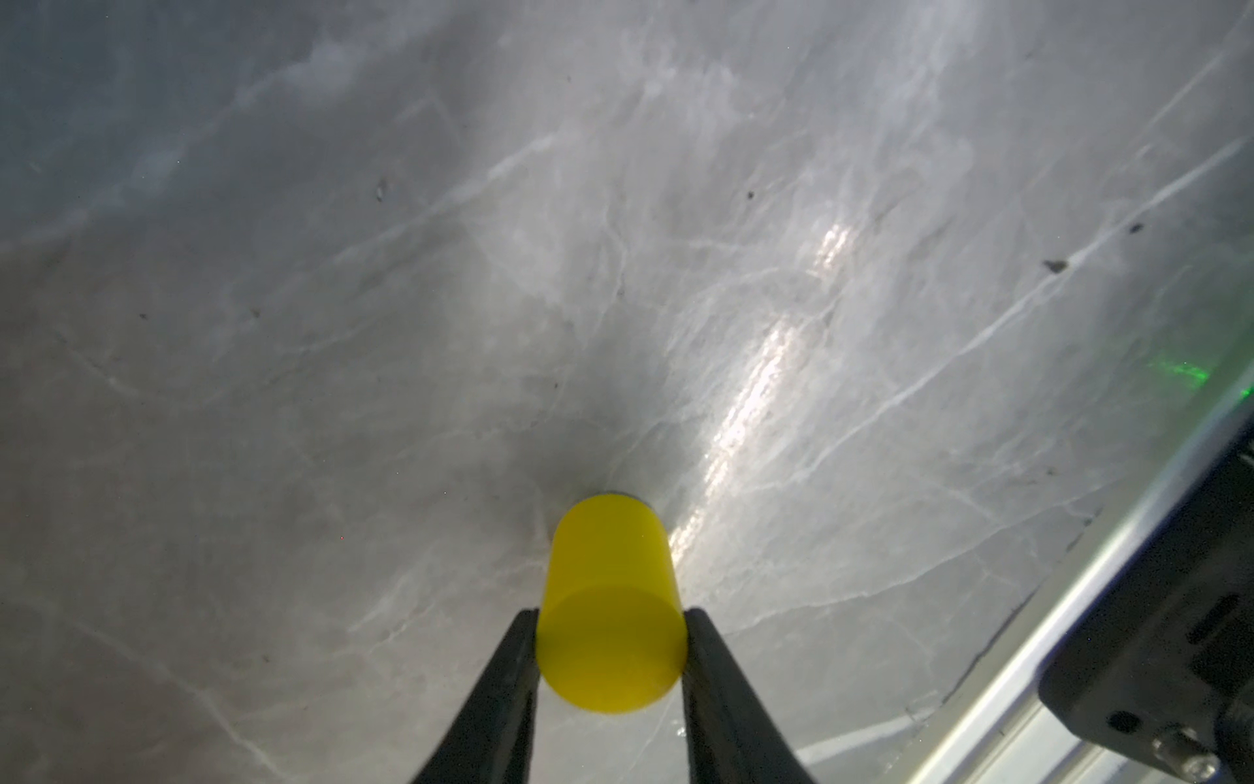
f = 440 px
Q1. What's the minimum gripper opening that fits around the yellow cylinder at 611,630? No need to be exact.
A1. 1in

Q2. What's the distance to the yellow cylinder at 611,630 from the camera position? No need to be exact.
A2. 3in

